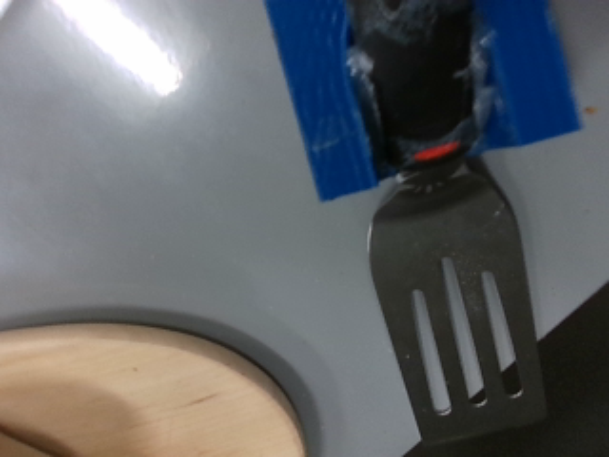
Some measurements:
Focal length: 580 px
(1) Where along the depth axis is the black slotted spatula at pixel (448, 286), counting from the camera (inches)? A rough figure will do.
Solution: Relative to the camera, the black slotted spatula at pixel (448, 286) sits at a depth of 7 in.
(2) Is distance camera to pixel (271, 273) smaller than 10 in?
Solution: yes
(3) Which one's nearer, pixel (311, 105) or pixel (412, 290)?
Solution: When pixel (311, 105) and pixel (412, 290) are compared by distance to the camera, the closer is pixel (311, 105).
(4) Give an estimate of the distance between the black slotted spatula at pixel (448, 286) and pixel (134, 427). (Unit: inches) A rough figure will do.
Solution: The distance of the black slotted spatula at pixel (448, 286) from pixel (134, 427) is about 4 in.
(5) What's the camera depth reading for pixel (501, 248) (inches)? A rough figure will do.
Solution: The camera is separated from pixel (501, 248) by 6 in.
